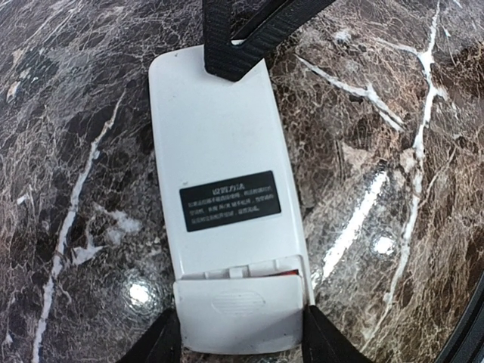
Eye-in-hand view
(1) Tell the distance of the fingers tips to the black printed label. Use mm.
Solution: Around 48mm
